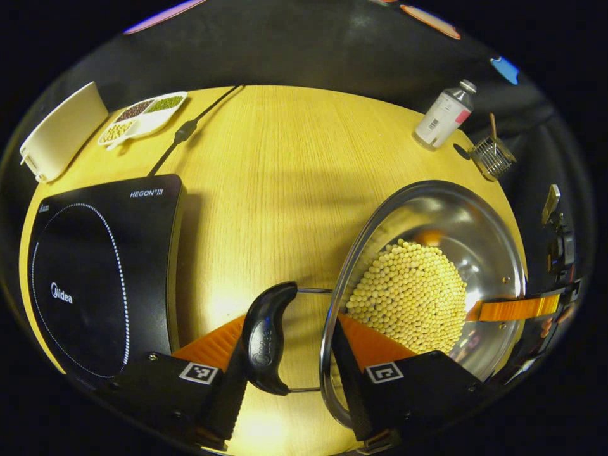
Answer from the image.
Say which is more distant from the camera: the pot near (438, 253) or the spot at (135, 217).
pot near (438, 253)
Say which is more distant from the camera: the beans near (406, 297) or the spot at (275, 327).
beans near (406, 297)
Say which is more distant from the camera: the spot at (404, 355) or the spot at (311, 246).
spot at (311, 246)
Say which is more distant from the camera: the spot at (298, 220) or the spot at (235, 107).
spot at (235, 107)
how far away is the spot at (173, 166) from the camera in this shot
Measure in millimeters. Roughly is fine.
194
